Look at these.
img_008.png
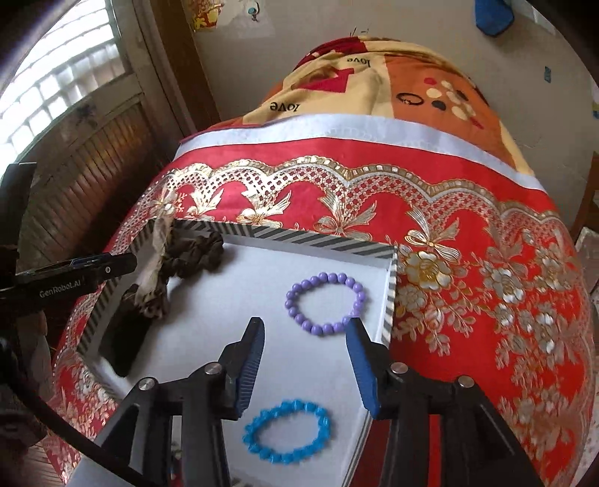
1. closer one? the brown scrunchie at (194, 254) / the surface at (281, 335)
The surface at (281, 335), I think.
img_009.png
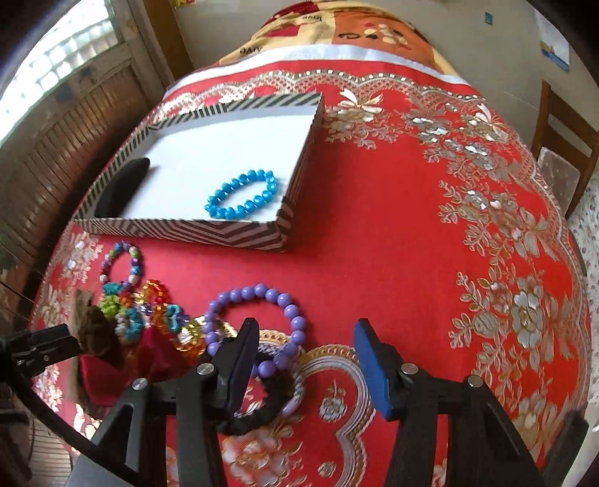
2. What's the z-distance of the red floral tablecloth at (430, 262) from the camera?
15.3 centimeters or so.
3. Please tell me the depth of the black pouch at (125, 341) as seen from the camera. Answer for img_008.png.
Somewhere near 18.7 centimeters.
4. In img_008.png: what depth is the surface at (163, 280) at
The camera is 22.0 centimeters from the surface at (163, 280).
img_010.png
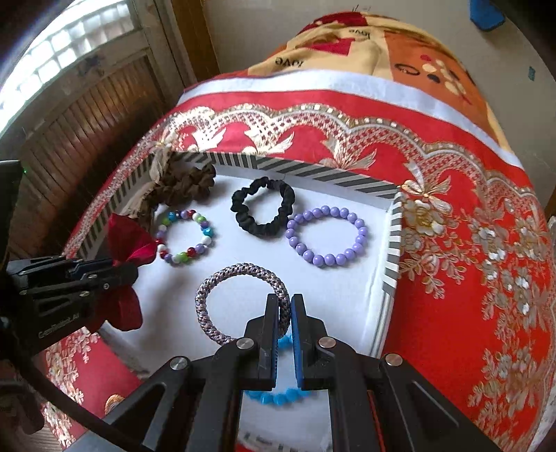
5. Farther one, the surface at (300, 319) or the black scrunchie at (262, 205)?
Farther: the black scrunchie at (262, 205)
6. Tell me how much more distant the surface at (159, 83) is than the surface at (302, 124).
Around 17.0 centimeters deeper.
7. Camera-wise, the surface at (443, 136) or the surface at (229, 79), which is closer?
Pretty sure it's the surface at (443, 136).
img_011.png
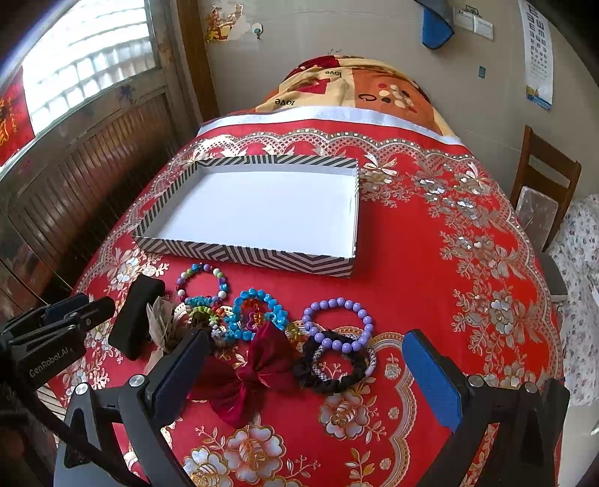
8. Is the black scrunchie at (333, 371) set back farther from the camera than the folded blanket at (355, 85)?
no
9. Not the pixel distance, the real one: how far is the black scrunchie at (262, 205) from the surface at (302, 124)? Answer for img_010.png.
Just about 13.3 centimeters.
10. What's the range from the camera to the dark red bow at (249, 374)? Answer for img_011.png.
Maybe 18.3 centimeters.
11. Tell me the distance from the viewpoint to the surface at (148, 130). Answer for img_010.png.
I'd say 47.2 centimeters.
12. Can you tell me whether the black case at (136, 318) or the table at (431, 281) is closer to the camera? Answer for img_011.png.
The black case is closer to the camera.
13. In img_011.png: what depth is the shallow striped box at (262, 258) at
Looks like 25.7 centimeters.
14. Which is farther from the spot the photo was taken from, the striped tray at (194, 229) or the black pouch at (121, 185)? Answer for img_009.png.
The black pouch is further.
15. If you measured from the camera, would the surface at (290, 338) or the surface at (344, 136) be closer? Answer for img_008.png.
The closer one is the surface at (290, 338).
